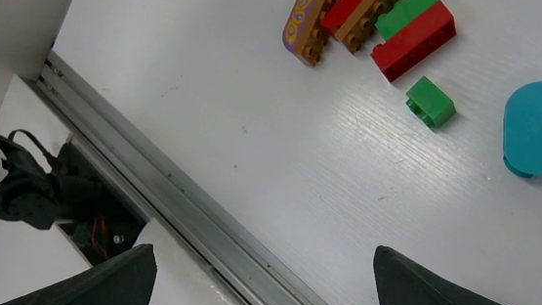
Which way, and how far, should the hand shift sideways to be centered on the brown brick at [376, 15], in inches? For the brown brick at [376, 15]: 3.5 in right.
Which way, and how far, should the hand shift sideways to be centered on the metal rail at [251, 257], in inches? For the metal rail at [251, 257]: 0.9 in left.
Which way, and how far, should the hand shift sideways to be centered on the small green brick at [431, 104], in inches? For the small green brick at [431, 104]: 4.8 in right.
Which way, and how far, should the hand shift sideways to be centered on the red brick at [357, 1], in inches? For the red brick at [357, 1]: 2.8 in right.
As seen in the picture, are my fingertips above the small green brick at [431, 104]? No.
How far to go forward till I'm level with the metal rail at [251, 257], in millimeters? Around 141 mm to go.
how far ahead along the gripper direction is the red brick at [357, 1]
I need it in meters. 0.258 m from the fingertips.
